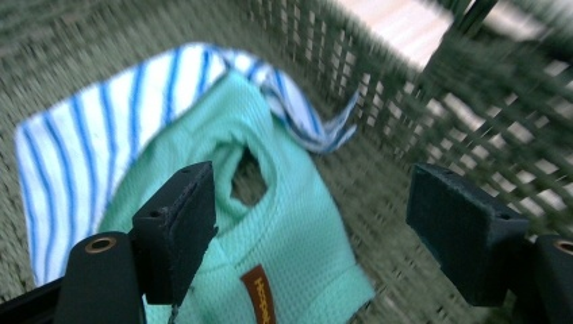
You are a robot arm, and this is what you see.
The point at column 470, row 57 is it farther from camera than the point at column 345, row 259?
[A] No
[B] Yes
[A]
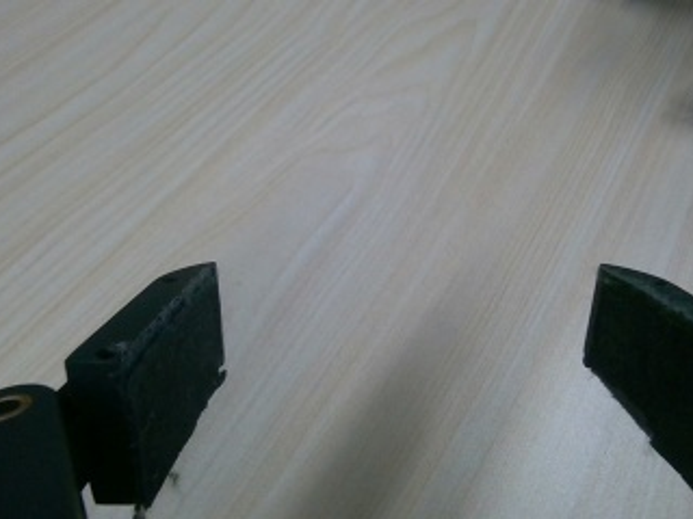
The point at column 217, row 405 is it farther from camera than the point at column 299, row 148?
[A] Yes
[B] No
[B]
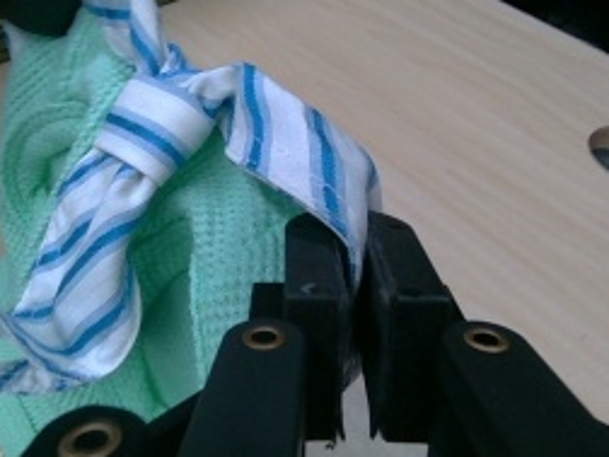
The point at column 129, row 296 is it farther from camera than the point at column 460, row 95?
[A] No
[B] Yes
[A]
